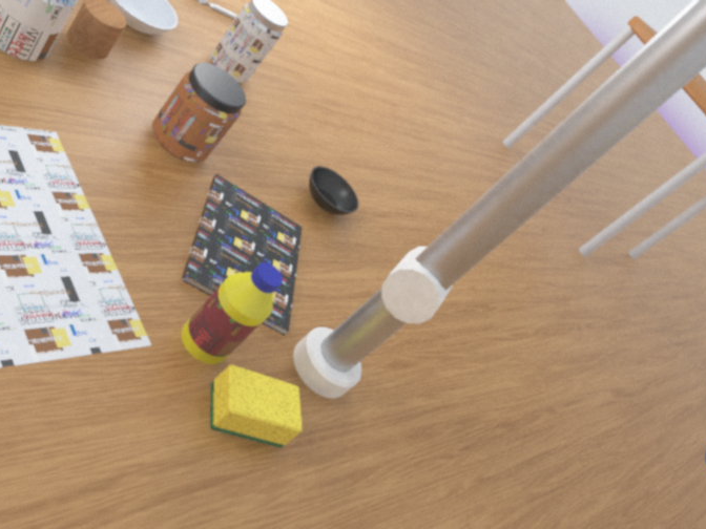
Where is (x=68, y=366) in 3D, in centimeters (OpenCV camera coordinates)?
(-26.3, 9.5, 65.5)

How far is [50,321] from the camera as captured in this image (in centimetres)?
67.2

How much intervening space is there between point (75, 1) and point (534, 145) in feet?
5.214

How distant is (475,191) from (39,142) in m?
1.018

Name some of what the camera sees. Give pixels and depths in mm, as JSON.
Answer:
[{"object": "bowl", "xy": [332, 191], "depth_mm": 1157}, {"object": "book", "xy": [243, 245], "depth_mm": 916}, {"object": "bottle", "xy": [231, 314], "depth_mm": 718}, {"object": "jar", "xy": [249, 39], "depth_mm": 1126}]

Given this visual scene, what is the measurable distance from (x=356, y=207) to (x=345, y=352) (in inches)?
14.20

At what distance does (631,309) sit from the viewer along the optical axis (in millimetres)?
1812

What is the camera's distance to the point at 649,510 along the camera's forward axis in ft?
3.969

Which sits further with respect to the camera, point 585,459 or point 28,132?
point 585,459

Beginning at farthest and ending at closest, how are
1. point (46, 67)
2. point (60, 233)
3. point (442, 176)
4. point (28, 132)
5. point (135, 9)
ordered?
point (442, 176) > point (135, 9) > point (46, 67) > point (28, 132) > point (60, 233)

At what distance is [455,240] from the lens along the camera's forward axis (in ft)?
2.371

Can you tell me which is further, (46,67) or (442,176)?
(442,176)

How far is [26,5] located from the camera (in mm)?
817

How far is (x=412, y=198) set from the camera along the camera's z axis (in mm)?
1358

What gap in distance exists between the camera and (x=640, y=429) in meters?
1.389

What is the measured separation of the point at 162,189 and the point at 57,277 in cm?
22.3

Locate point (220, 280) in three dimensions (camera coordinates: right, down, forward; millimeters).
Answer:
(-159, 20, 845)

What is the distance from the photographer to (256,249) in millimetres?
929
